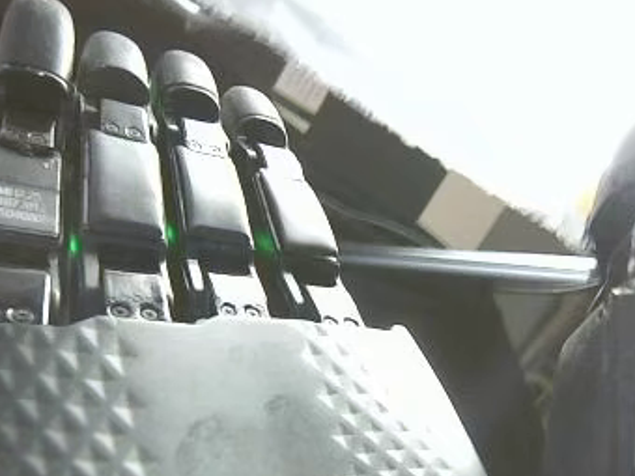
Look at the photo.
Give the depth of pixel (424, 28) relative to the camera. Use cm. No need to be exact. Reply in plain English.
56 cm from the camera.
For the log: distance between pixel (424, 28) and pixel (613, 58) (cm)? No need to be exact. Reply in plain English.
Around 19 cm.
What's the distance from my viewpoint to pixel (393, 40) (cm)? No need to be exact. Reply in plain English.
Maybe 56 cm.
what is distance of pixel (613, 58) to the camera
Use cm. No need to be exact. Reply in plain English.
Estimated at 59 cm.
Judge whether pixel (404, 55) lies more than 90 cm away from the camera. Write 1 for yes and 0 for no.
0
Now find how far pixel (576, 94) is from pixel (393, 40). Use cm. No need to be exact. Reply in plain English.
It comes to 19 cm.
